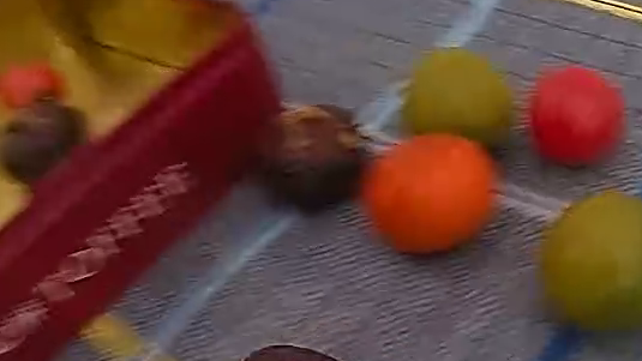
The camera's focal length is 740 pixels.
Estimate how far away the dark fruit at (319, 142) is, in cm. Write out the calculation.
True span ≈ 3.5 cm
Endpoints: (298, 207), (332, 106)
Apparent span = √((332 - 298)² + (207 - 106)²) = 107 px
Distance = focal length · true span / apparent span = 740 · 3.5 / 107 = 24.2 cm
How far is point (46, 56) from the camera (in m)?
0.368
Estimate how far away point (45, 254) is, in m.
0.211
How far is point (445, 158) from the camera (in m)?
0.201
